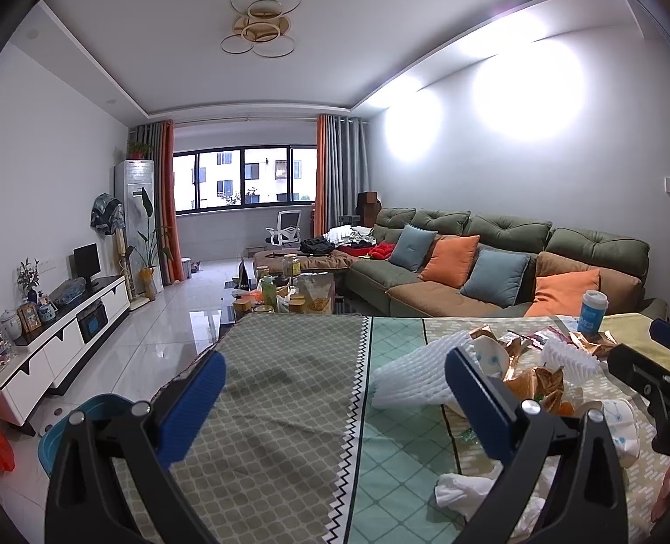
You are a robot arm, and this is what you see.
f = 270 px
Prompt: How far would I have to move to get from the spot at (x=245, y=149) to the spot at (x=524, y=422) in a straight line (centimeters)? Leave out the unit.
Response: 485.9

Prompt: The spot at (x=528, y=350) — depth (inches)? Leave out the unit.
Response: 12.5

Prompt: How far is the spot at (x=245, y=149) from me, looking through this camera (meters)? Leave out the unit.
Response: 4.113

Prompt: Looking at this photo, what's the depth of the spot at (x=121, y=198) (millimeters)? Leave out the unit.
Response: 2374

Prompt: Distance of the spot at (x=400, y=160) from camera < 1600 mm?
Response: No

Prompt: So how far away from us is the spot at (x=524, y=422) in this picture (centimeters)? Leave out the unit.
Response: 5.2

